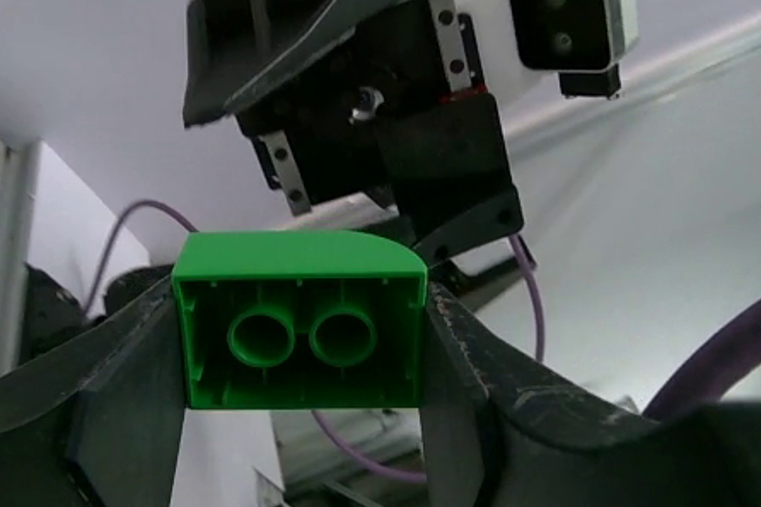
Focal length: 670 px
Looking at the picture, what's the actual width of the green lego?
1.6 inches

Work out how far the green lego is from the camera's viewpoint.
5.4 inches

